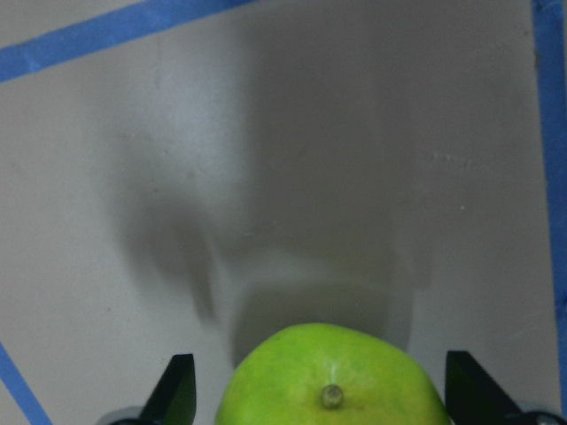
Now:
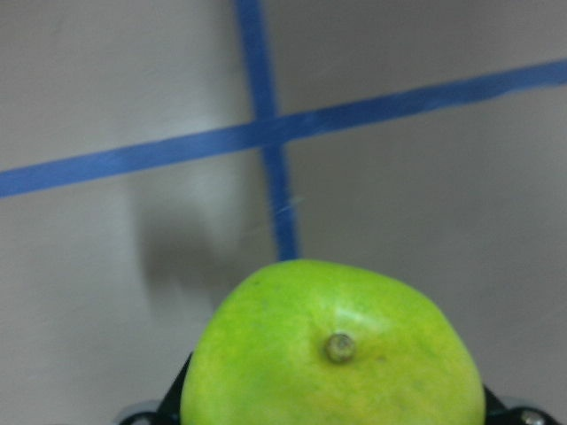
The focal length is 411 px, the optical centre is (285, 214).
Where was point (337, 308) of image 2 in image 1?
moved
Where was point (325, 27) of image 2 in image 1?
out of view
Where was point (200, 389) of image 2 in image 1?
moved
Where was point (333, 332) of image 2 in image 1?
moved
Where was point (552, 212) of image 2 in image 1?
out of view
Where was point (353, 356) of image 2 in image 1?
moved
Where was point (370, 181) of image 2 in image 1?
out of view
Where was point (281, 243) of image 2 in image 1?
[540, 54]
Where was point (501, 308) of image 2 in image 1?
out of view
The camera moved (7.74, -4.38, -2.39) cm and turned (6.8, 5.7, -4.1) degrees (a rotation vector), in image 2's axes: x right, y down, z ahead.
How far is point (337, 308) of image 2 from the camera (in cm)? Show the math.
Same point in image 1: it moved, so can't triangulate
Depth ≈ 11.3 cm
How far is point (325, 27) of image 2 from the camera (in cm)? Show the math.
Same point in image 1: out of view, so can't triangulate
Depth ≈ 15.7 cm
